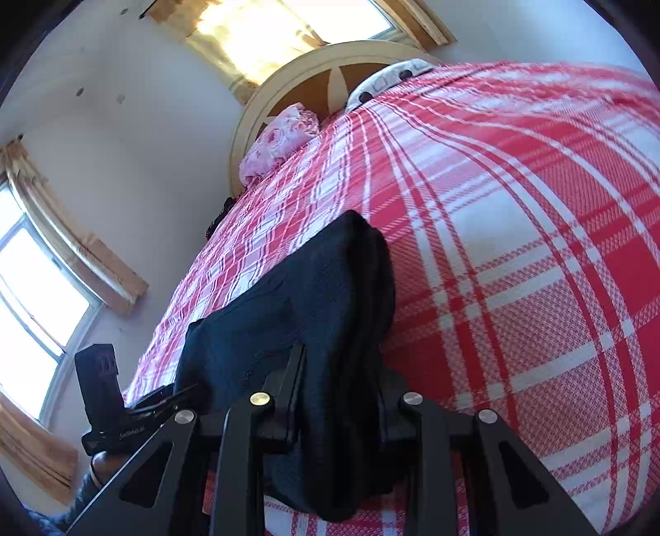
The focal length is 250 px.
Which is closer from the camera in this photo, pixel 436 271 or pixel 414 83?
pixel 436 271

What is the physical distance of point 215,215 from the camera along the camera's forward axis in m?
2.094

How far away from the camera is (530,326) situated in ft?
0.277

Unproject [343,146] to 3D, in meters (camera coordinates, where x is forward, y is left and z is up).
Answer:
(0.608, -0.029, 0.365)

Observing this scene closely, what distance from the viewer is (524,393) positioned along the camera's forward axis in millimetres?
74

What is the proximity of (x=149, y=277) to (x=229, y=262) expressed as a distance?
4.829 ft

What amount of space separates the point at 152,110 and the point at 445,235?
8.119ft

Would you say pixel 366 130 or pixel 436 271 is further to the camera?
pixel 366 130

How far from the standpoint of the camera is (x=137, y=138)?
1.496 m

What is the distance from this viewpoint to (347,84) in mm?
1338

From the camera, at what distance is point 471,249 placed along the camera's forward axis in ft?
0.402

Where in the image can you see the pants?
(313, 297)

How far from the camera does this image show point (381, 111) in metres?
0.696

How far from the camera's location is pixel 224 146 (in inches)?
66.38

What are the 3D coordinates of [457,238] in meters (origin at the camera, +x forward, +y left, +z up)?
(0.132, -0.072, 0.026)

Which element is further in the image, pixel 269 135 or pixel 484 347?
pixel 269 135

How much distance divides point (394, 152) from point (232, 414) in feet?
1.281

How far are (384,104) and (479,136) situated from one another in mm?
803
